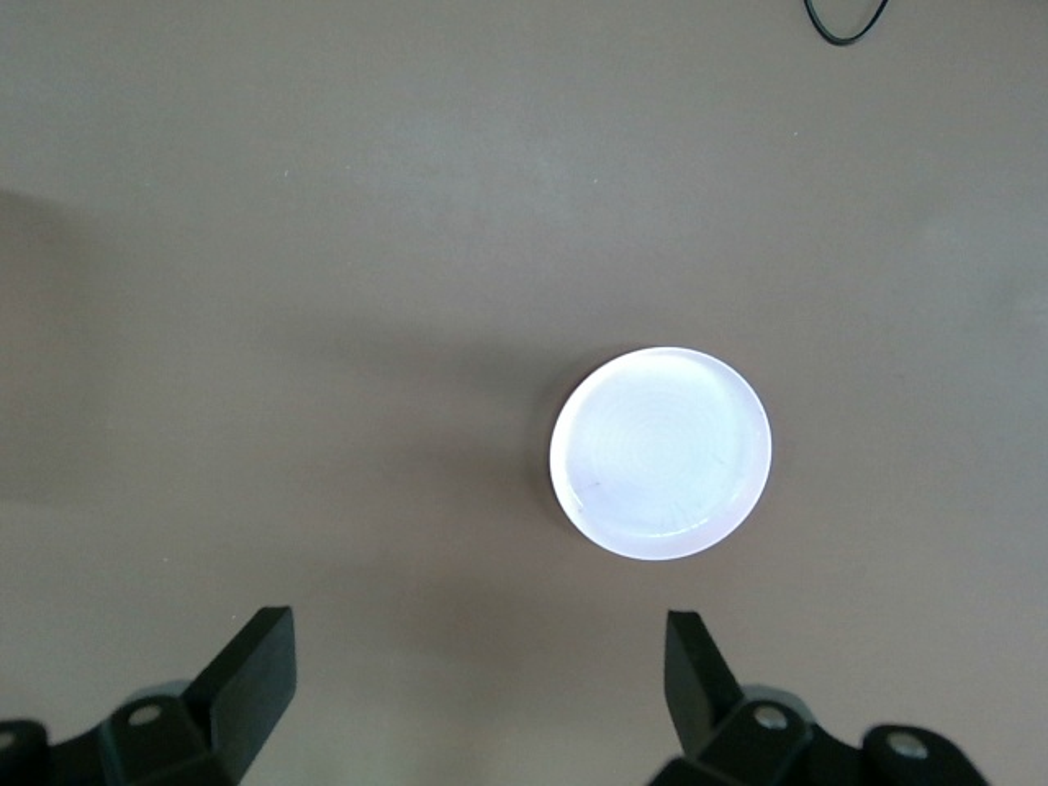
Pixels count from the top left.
- Before I do anything, I need to know how wide the white dish is. [m] Digits only.
= 0.182
- what is distance of the white dish to the camera
[m] Digits only.
= 0.535
